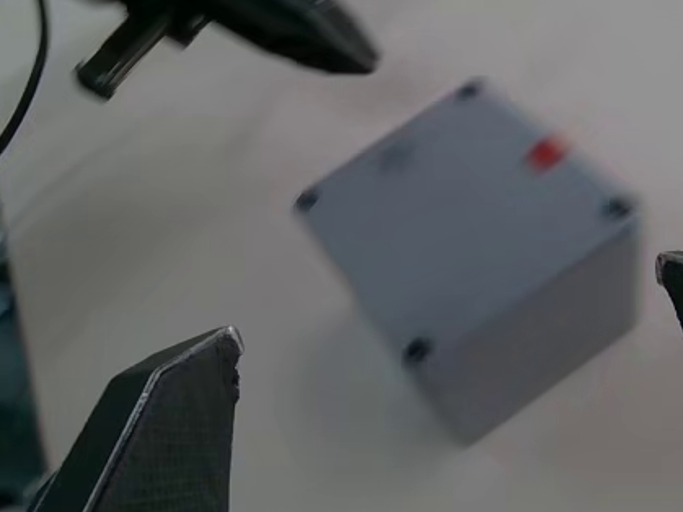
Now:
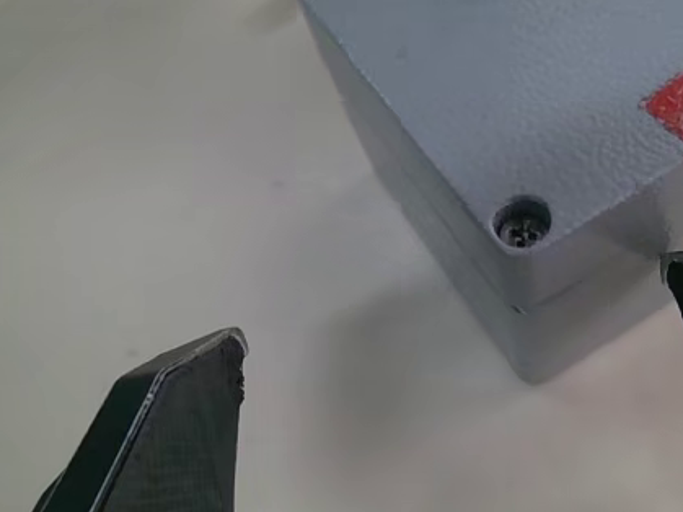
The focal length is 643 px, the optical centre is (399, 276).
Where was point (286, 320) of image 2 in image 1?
[249, 463]
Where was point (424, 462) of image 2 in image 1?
out of view
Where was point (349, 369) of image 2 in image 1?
[297, 487]
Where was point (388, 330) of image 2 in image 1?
[320, 454]
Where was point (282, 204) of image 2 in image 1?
hidden
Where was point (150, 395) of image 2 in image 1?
on the gripper
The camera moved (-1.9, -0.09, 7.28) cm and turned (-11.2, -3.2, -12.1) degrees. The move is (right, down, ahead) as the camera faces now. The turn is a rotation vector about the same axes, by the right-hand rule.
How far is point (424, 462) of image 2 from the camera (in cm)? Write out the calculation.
Match in image 1: out of view, so can't triangulate
Depth by eye ≈ 13.1 cm
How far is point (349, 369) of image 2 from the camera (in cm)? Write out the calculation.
Match in image 1: (297, 487)
Lens distortion: small
With the camera's turn undone = (297, 487) rotated by (11.2, 3.2, 12.1) degrees = (310, 334)
Shift in x = 310 - 349 = -39 px
Pixels from centre = 310 - 399 = -89 px
Depth = (focal length * move right - pixels from centre * move ahead) / shift = (643 * (-1.9) - (-89) * 7.28) / (-39) = (-1221.7 - (-647.92)) / (-39) = -573.78 / (-39) = 14.7 cm
